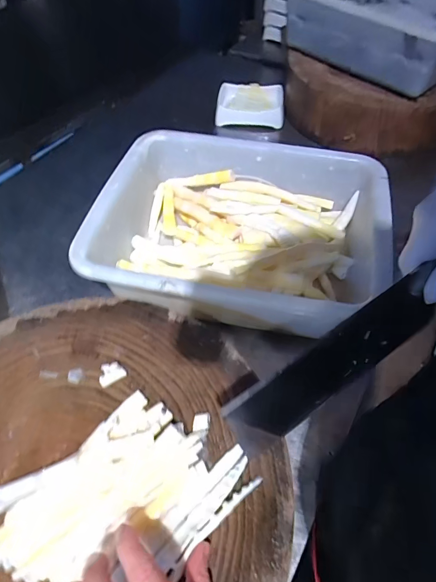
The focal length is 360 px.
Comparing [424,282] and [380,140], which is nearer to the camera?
[424,282]

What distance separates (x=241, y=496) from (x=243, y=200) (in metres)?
0.461

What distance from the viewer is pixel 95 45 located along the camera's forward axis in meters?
1.171

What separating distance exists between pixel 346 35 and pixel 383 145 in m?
0.207

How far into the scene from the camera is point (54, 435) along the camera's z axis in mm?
351

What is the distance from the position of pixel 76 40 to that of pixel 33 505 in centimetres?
136.7

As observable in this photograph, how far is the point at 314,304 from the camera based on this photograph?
413 mm

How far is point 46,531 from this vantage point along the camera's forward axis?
0.283 metres

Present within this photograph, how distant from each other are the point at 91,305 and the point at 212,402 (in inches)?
7.49

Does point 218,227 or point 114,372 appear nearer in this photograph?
point 114,372

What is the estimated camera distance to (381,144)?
73.0 centimetres

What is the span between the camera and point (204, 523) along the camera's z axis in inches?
11.51

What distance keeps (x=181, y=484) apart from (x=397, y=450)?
182 millimetres

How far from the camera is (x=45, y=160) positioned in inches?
30.24

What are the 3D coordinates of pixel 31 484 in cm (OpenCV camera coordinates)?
(-15.9, 16.5, 30.6)

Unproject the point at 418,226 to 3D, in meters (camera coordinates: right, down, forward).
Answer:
(0.171, -0.054, 0.301)

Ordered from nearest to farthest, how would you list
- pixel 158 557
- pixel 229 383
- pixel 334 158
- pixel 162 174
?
pixel 158 557, pixel 229 383, pixel 334 158, pixel 162 174

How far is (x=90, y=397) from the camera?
1.225 feet

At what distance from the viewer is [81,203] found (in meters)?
0.731

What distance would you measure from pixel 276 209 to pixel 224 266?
147mm

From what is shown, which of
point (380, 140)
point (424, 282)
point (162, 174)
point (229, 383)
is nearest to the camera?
point (424, 282)

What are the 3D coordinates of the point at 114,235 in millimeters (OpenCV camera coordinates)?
(-154, -82, 549)

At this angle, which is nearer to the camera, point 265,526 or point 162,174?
point 265,526
